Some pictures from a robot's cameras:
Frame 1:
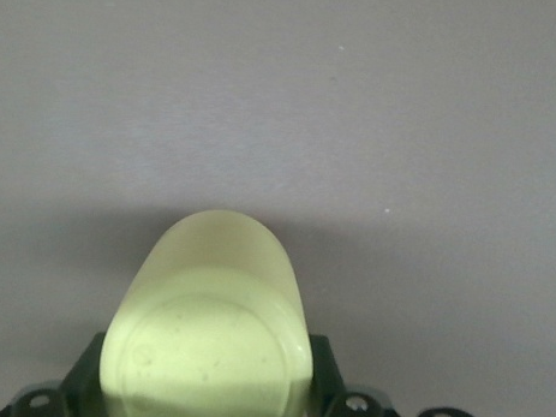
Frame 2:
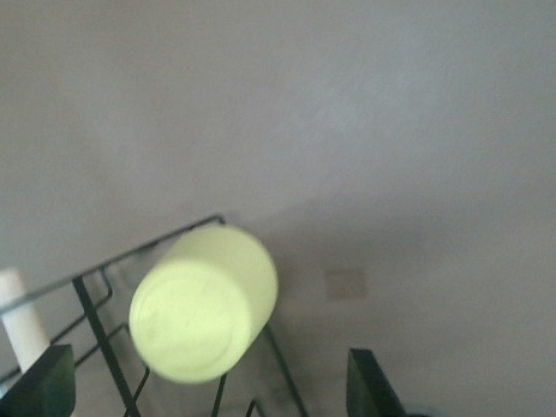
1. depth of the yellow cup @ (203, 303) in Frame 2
0.203 m
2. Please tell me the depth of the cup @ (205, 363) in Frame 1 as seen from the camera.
0.131 m
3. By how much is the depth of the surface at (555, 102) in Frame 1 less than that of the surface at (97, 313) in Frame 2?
0.128 m
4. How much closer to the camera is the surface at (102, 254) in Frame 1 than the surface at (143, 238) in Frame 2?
0.144 m
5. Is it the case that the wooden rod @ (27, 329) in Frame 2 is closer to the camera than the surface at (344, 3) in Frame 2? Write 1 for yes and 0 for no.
1
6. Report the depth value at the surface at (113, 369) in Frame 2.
0.369 m
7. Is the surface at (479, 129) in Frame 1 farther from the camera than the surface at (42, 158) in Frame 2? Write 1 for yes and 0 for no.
0
